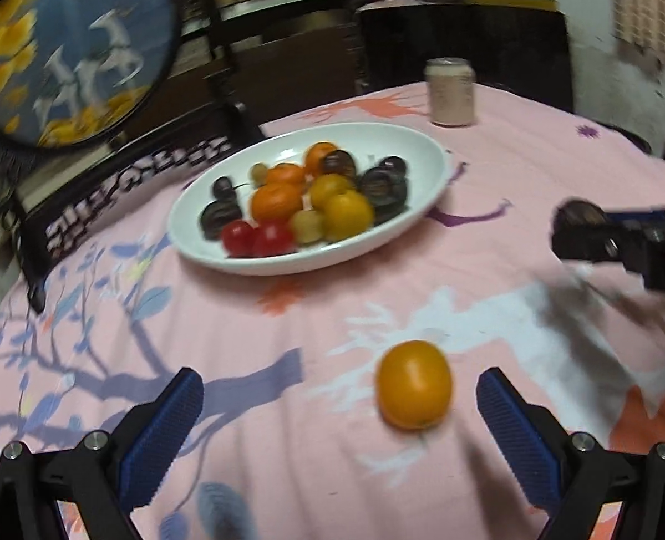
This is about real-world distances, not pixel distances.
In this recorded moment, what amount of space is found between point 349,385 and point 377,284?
2.88 inches

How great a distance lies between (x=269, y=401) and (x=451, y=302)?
0.385ft

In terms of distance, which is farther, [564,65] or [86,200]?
[564,65]

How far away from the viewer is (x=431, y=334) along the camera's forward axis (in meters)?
0.180

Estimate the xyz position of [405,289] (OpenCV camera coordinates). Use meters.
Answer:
(0.045, 0.012, 0.209)

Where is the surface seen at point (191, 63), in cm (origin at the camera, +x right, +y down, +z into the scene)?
(-48.6, -70.6, 93.8)

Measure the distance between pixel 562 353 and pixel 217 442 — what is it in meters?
0.187

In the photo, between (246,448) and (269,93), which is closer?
(246,448)

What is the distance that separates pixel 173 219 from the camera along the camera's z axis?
0.278 metres

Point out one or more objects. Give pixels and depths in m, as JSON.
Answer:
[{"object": "orange fruit", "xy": [413, 383], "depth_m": 0.132}]

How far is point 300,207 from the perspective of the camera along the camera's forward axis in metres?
0.261

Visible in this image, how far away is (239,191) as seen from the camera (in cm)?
34.5

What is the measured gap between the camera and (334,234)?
227 millimetres

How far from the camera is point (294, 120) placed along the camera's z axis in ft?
1.793

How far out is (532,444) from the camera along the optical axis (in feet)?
0.223

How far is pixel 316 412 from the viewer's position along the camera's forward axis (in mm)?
158

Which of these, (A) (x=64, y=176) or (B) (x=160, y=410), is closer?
(B) (x=160, y=410)

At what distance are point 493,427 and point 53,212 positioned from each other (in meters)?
0.492
